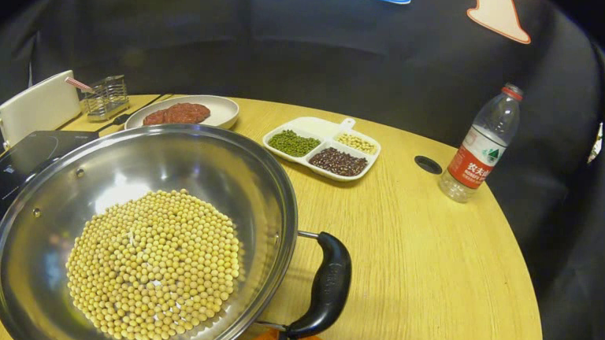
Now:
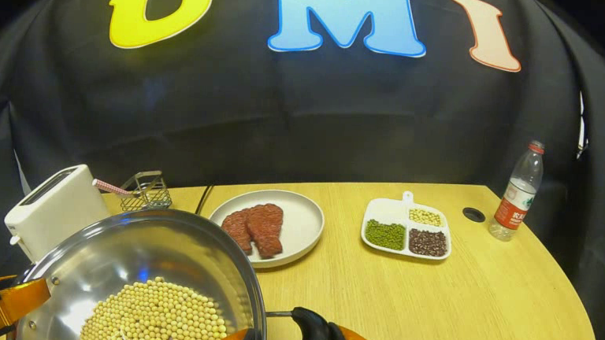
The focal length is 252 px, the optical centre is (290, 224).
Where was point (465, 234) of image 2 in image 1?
[402, 175]
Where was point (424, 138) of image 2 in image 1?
[394, 79]
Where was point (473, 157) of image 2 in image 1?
[450, 113]
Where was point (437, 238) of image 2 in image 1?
[356, 162]
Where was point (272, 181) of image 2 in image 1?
[226, 95]
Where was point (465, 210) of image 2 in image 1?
[418, 158]
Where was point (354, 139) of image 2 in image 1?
[314, 67]
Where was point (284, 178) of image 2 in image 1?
[240, 94]
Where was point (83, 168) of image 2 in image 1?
[68, 72]
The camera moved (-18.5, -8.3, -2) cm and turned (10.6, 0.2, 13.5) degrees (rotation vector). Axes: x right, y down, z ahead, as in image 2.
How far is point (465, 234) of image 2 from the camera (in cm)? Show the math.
Same point in image 1: (402, 175)
Lens distortion: too large to triangulate
Estimated depth ≈ 41.0 cm
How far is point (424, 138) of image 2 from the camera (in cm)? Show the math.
Same point in image 1: (394, 79)
Lens distortion: too large to triangulate
Estimated depth ≈ 53.1 cm
